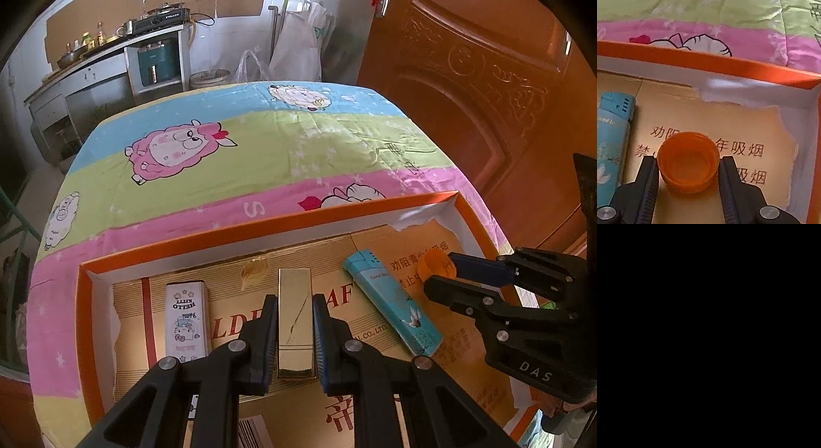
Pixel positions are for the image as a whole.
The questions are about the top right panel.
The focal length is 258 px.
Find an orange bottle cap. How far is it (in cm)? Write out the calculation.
Position in the image: (689, 166)
Edges: (683, 194), (692, 131)
Span in pixels = √((692 − 683)² + (194 − 131)²) = 64 px
Physical span ≈ 3.1 cm
Distance from the camera = focal length × physical span / span in pixels = 258 × 3.1 / 64 = 12.5 cm
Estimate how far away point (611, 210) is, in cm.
7.5
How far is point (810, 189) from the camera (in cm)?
10.4
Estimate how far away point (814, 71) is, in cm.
16.3
